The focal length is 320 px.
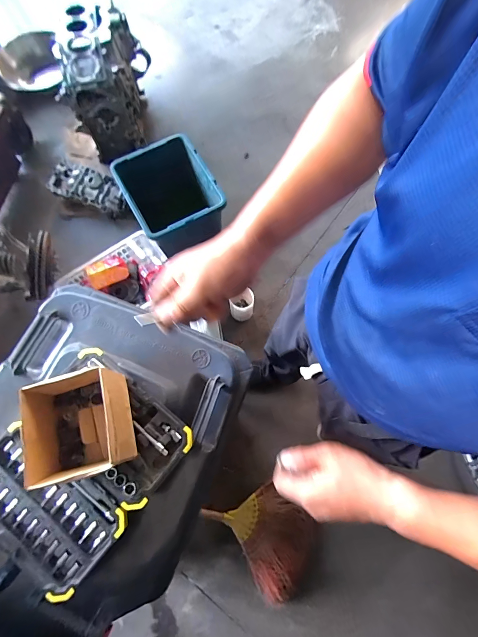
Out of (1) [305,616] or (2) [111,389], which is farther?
(1) [305,616]

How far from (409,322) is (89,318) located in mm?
592

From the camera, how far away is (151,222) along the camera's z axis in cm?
149.5

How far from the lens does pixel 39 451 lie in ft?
1.557

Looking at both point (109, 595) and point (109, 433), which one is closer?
point (109, 433)

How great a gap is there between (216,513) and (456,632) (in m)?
0.909

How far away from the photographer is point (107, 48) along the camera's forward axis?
1.376 m

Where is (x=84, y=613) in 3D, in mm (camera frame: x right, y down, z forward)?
(-253, 484, 521)

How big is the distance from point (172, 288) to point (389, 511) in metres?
0.329

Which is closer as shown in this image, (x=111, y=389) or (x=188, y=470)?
(x=111, y=389)

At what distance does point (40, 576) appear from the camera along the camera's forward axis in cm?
49.9

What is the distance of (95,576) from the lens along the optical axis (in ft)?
1.762

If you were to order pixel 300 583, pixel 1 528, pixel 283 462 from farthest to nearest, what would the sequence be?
pixel 300 583, pixel 1 528, pixel 283 462

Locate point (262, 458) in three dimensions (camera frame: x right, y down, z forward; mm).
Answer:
(95, 548, 1233)

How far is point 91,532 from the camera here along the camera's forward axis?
1.677 ft

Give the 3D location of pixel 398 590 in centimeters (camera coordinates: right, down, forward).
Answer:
(58.7, 99.6, 113.5)

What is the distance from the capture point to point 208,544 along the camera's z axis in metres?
1.230

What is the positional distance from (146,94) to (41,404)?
1937mm

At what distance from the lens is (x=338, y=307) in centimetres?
34.6

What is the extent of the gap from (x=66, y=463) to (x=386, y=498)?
1.517ft

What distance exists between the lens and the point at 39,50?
192.2 cm

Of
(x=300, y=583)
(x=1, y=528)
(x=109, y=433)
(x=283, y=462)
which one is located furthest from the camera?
(x=300, y=583)

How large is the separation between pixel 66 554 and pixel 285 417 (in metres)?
0.906
